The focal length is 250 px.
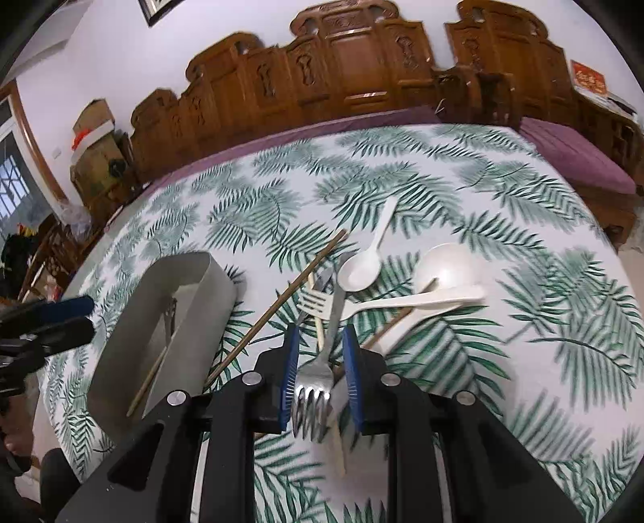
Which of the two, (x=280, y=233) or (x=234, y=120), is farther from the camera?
(x=234, y=120)

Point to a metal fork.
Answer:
(318, 377)

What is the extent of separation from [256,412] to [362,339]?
13.1 centimetres

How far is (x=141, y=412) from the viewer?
18.1 centimetres

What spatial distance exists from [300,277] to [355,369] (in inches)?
6.45

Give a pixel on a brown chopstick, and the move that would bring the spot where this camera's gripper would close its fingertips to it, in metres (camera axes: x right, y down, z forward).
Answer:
(281, 302), offset (-0.038, -0.007, 0.103)

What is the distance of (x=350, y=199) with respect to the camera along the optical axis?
0.316 metres

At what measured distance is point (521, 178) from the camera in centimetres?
25.5

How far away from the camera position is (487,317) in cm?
16.2

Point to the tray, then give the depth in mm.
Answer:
(217, 281), 222 mm

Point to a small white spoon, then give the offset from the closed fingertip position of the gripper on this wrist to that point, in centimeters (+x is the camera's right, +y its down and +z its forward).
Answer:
(362, 269), offset (3.6, -3.9, 9.1)

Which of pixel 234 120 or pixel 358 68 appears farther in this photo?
pixel 234 120

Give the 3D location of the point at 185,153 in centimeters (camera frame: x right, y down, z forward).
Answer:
(-90.3, -78.6, 134.1)

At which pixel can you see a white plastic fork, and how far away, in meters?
(318, 302), 0.219 meters

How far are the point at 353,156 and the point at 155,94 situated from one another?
5.636ft

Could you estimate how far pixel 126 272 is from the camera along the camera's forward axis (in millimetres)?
394

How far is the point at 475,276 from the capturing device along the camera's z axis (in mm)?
177

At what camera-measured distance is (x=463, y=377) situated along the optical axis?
0.141 metres

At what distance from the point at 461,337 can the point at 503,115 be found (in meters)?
0.740

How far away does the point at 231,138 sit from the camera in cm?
120.7

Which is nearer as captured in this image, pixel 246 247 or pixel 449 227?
pixel 449 227

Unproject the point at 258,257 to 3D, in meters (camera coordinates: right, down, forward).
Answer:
(-0.074, -0.017, 0.288)

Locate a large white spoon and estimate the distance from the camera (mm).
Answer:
[442,269], 186 mm
